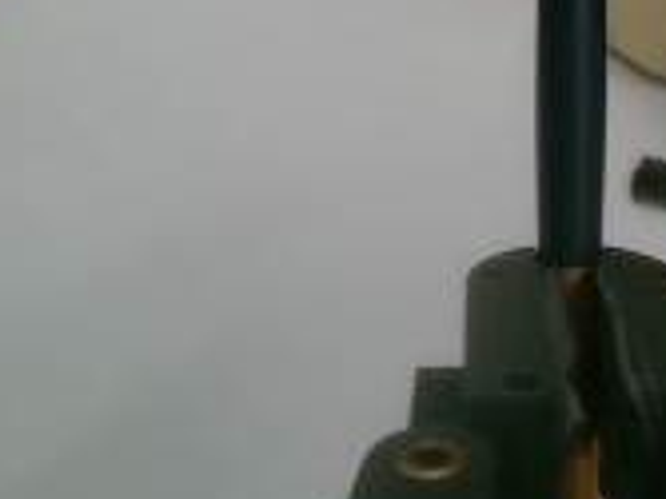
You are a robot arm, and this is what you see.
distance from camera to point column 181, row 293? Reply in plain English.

Point column 181, row 293 has a depth from the camera of 27.1 cm.

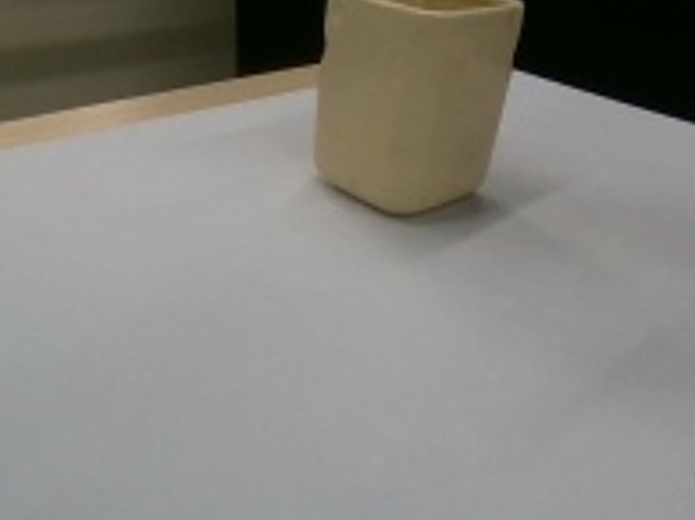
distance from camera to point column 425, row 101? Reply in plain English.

Point column 425, row 101 has a depth from the camera of 39.4 cm.

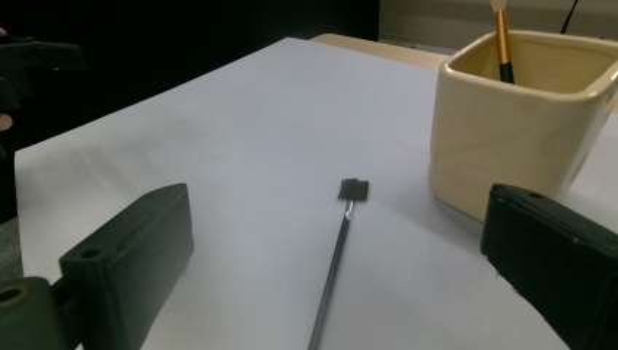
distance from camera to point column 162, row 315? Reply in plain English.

Point column 162, row 315 has a depth from the camera of 21.8 cm.

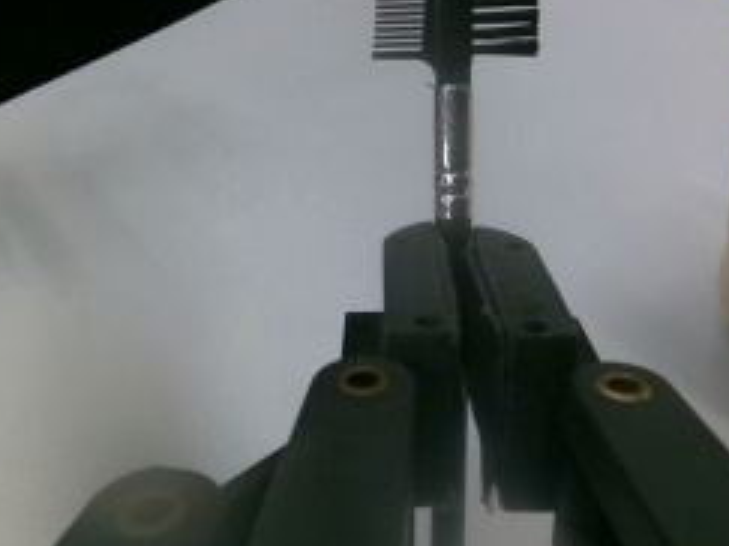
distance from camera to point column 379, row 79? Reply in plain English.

Point column 379, row 79 has a depth from the camera of 38.6 cm.

